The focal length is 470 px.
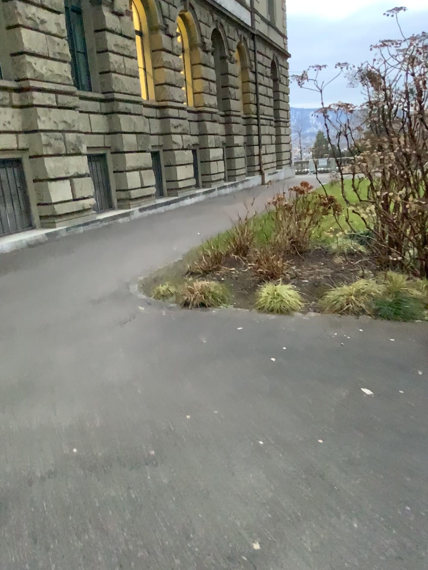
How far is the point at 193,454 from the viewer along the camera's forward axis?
2.53 m

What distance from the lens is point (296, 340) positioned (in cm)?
394

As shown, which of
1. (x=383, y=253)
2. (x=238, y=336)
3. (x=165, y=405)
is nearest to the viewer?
(x=165, y=405)

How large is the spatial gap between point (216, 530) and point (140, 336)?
239cm

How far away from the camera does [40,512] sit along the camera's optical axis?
2.19 metres

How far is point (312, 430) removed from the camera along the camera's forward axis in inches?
106

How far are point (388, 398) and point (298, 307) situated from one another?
69.5 inches

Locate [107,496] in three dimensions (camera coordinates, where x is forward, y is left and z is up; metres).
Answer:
(2.25, 0.50, -1.04)

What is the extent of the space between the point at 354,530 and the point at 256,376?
145 cm

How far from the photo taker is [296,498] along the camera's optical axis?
7.11ft

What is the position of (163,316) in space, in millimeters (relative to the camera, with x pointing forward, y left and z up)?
(4742, 503, -375)

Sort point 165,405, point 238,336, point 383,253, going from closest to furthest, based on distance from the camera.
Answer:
point 165,405 < point 238,336 < point 383,253

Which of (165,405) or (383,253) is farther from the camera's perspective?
(383,253)

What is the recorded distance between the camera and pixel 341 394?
3.04 meters

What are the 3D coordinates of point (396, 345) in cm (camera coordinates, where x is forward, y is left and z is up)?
(371, -144, -52)

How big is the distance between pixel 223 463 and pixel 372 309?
2501 millimetres

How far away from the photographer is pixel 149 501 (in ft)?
7.25

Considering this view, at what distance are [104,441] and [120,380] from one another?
740 millimetres

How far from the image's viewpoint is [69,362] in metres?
3.80

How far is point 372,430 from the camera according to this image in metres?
2.64

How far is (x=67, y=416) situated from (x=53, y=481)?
0.64m

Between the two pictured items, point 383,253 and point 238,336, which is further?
point 383,253
